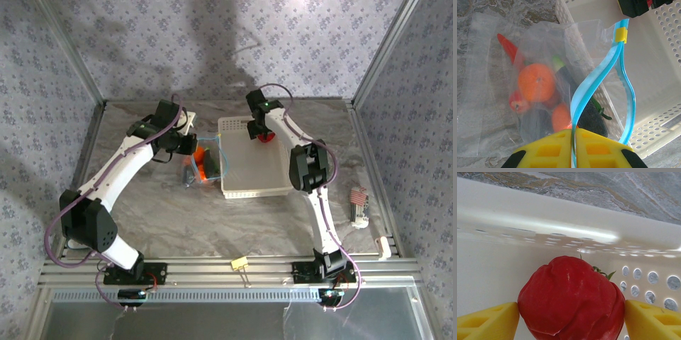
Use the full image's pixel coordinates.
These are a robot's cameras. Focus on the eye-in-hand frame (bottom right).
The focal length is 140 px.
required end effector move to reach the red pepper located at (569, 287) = 1 mm left; 21 mm up; 5 mm back
